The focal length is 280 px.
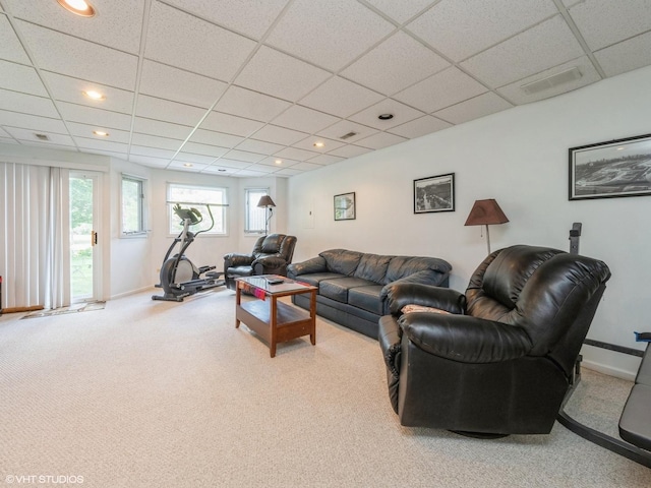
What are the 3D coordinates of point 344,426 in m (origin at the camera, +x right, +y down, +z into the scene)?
(0.11, 1.08, 1.67)

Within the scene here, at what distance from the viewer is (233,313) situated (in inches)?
152

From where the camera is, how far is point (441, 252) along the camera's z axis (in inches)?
137

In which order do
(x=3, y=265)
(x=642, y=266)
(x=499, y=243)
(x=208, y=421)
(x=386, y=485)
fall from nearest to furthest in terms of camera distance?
(x=386, y=485), (x=208, y=421), (x=642, y=266), (x=499, y=243), (x=3, y=265)

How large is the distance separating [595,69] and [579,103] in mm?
330

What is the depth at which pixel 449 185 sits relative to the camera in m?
3.37

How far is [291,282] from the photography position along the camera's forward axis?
3.22m

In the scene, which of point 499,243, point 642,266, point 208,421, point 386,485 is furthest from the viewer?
point 499,243

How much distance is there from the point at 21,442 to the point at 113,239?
3872mm

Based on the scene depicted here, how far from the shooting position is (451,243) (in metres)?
3.38

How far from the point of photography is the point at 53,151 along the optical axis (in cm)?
414

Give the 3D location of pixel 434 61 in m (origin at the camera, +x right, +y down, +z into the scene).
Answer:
(0.78, -1.31, 2.02)

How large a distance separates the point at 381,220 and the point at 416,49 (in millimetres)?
2534

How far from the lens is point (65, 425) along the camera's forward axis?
1646 mm

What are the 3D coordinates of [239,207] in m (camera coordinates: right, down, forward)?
(-2.00, -0.84, 6.55)

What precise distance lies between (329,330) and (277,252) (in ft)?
8.19

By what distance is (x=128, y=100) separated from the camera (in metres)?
2.58

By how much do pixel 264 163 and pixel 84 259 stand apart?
329 cm

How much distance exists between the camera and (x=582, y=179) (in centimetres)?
238

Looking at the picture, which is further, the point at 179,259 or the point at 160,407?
the point at 179,259

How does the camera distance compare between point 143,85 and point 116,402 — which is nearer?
point 116,402

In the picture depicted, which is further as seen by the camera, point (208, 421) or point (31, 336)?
point (31, 336)

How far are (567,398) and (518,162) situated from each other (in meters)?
2.06
